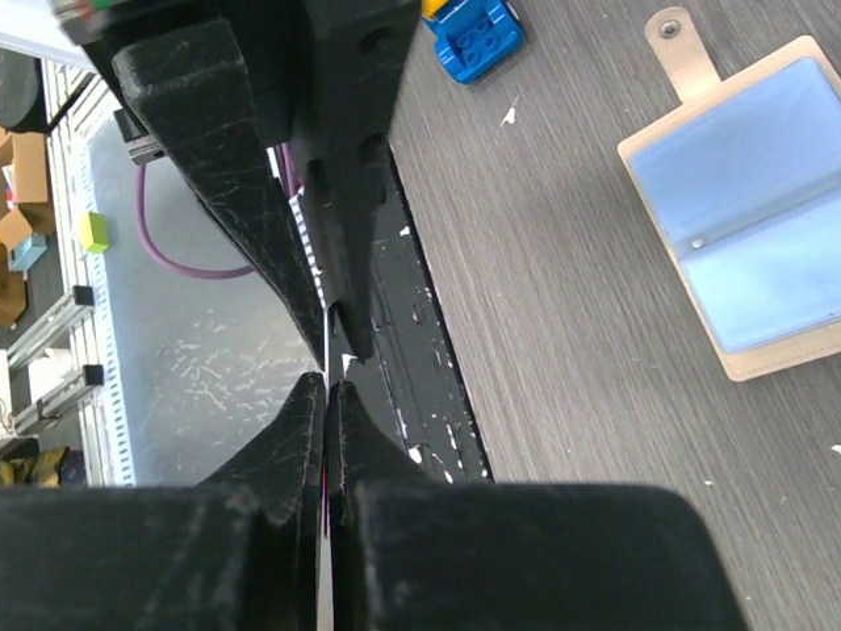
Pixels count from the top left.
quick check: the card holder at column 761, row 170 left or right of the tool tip right
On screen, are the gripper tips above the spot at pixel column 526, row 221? no
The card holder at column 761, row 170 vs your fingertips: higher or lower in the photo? higher
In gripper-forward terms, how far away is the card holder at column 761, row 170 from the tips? 17.2 cm
